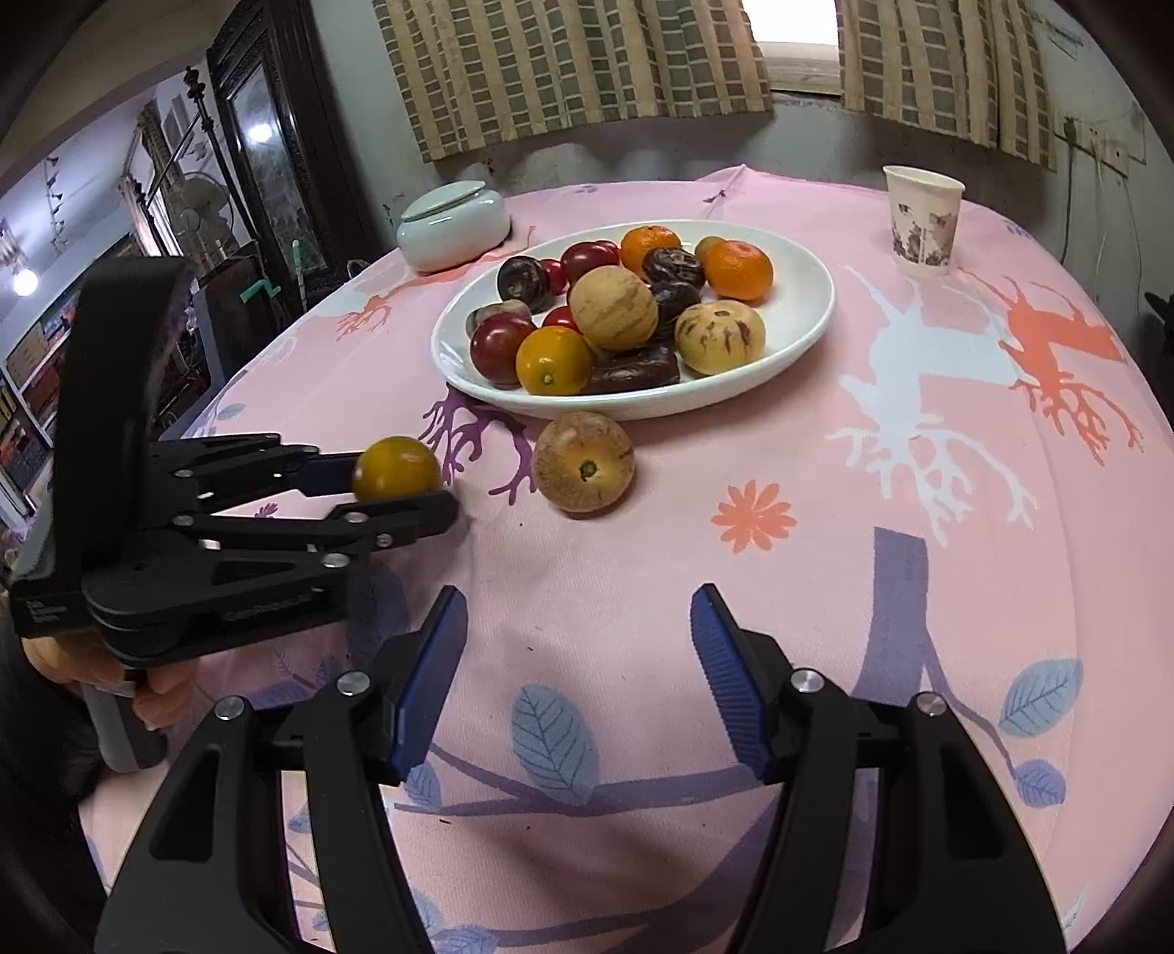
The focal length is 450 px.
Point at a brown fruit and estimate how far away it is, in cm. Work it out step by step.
Pixel: (585, 459)
Edges: (533, 463), (635, 463)
Apparent span = 635 - 533 = 102 px
Actual span ≈ 4.1 cm
Distance = focal length * actual span / apparent span = 450 * 4.1 / 102 = 18.1 cm
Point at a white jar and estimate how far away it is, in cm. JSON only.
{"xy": [450, 227], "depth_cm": 42.7}
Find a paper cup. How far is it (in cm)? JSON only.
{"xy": [919, 227], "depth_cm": 23.4}
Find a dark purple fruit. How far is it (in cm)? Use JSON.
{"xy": [662, 263], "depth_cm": 26.7}
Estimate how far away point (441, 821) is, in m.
0.114
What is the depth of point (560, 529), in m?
0.187
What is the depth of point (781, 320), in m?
0.241
